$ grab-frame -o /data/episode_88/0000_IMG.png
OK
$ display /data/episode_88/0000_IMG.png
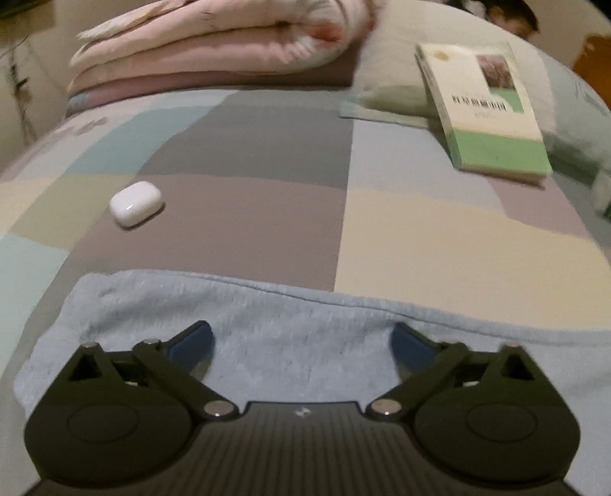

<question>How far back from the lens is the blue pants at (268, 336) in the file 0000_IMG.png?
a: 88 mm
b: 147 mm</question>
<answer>b: 147 mm</answer>
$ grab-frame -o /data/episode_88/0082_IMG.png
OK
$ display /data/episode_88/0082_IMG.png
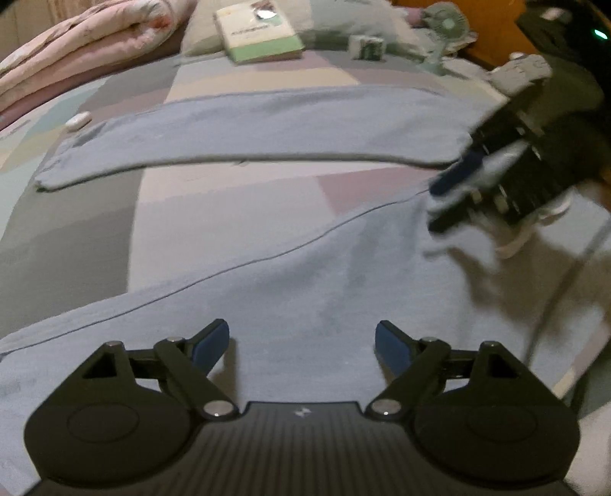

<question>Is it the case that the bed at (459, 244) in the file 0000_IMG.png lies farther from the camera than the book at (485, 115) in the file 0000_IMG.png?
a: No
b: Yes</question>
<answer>a: No</answer>
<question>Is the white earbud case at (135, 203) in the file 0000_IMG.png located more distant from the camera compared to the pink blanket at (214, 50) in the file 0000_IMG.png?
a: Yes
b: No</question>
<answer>b: No</answer>
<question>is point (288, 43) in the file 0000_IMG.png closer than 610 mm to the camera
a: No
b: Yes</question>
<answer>b: Yes</answer>
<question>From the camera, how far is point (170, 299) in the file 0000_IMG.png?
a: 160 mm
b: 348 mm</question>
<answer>a: 160 mm</answer>
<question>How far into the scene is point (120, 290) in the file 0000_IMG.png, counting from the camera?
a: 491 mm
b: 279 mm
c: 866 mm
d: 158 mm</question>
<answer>d: 158 mm</answer>
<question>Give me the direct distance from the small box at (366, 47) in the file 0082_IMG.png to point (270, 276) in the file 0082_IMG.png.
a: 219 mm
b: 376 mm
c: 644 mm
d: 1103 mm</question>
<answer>c: 644 mm</answer>
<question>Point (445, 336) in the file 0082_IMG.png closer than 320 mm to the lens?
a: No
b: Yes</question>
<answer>b: Yes</answer>
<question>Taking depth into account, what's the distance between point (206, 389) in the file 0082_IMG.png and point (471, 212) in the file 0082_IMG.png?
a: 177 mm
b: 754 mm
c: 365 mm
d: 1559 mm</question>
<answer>a: 177 mm</answer>
